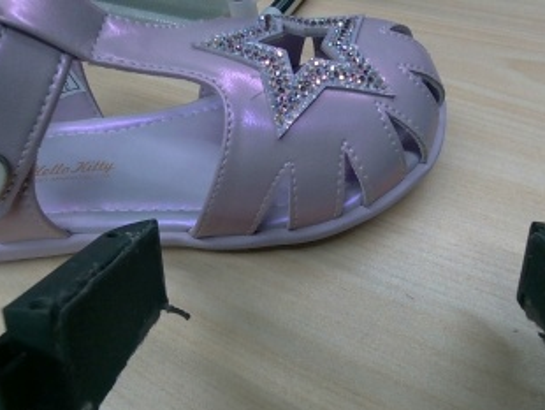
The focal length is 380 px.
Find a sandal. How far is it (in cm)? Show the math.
Location: (262, 166)
Edge pixels: (188, 23), (188, 245)
Span in pixels = 245 - 23 = 222 px
Actual span ~ 6.2 cm
Depth = focal length * actual span / span in pixels = 380 * 6.2 / 222 = 10.6 cm
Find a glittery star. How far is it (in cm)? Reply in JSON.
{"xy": [340, 69], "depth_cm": 10.1}
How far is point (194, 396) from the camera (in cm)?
10.1
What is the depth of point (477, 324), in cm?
10.7
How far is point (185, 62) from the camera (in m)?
0.096
